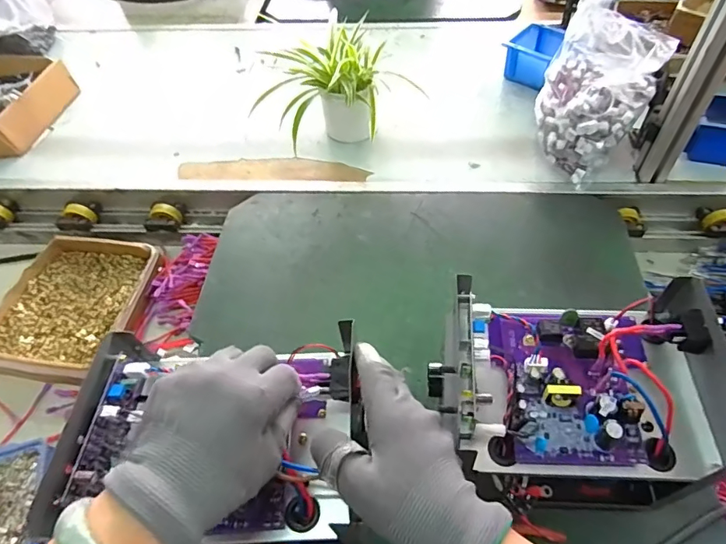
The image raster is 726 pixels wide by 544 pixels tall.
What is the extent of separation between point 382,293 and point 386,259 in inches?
2.31

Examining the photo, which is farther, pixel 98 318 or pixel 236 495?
pixel 98 318

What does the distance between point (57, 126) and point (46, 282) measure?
0.343 m

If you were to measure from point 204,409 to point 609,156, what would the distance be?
2.267 ft

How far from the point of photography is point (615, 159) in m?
0.737

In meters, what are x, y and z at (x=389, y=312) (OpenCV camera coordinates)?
(0.035, 0.052, 0.618)

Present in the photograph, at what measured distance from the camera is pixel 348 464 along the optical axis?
0.968 feet

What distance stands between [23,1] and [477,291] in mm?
1161

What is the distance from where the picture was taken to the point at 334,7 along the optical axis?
1.156 metres

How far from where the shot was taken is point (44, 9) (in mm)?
1094

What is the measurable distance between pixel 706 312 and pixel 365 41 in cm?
63.8

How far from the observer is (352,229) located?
0.706m

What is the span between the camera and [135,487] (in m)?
0.273

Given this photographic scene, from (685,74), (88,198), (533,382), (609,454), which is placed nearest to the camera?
(609,454)

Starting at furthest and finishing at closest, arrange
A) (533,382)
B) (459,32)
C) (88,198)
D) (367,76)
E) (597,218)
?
(459,32) → (88,198) → (367,76) → (597,218) → (533,382)

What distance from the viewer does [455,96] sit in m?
0.888

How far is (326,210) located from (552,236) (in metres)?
0.336

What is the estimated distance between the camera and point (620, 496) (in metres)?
0.448

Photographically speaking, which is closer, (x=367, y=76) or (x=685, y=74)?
(x=685, y=74)

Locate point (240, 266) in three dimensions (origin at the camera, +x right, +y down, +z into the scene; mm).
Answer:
(-169, -8, 672)

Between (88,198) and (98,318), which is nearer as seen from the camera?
(98,318)

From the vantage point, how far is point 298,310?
62.5cm

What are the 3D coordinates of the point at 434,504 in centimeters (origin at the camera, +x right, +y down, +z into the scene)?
(4.3, 13.7, 28.1)
